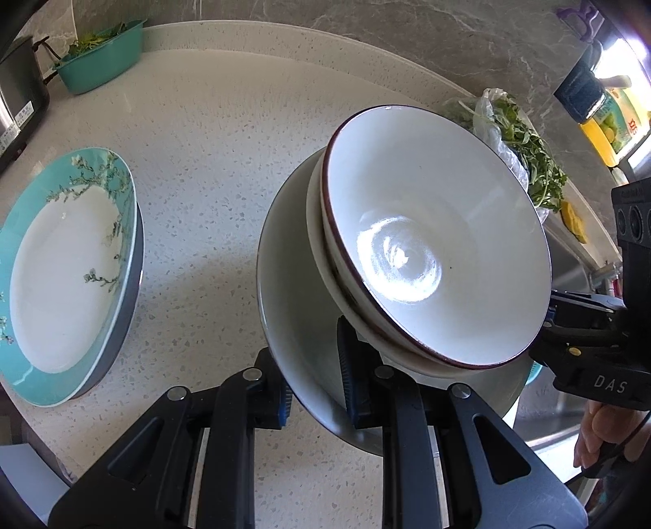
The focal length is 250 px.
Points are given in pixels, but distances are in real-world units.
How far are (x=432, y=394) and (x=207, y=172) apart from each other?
0.859 ft

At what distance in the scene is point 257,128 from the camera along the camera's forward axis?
26.4 cm

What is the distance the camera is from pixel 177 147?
22.6 centimetres

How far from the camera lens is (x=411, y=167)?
0.12 meters

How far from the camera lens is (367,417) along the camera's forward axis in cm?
6.6

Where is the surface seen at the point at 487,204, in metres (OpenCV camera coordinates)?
(0.101, -0.041, 0.126)

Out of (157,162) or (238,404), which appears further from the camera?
(157,162)

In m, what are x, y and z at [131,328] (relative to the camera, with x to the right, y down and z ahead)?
(-0.157, 0.047, 0.156)

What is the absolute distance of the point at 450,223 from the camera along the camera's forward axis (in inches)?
5.23

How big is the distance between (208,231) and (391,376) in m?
0.19

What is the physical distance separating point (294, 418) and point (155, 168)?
278 millimetres

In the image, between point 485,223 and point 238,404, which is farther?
point 485,223

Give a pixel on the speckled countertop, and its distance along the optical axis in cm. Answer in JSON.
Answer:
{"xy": [211, 162], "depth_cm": 23.0}

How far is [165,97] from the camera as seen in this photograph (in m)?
0.25

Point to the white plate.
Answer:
(293,325)

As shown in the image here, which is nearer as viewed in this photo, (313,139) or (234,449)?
(234,449)

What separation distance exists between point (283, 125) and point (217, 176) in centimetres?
11.6

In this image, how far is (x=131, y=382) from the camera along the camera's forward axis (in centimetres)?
14.0

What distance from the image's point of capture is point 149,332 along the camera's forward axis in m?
0.16

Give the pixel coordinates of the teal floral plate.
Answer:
(69, 276)
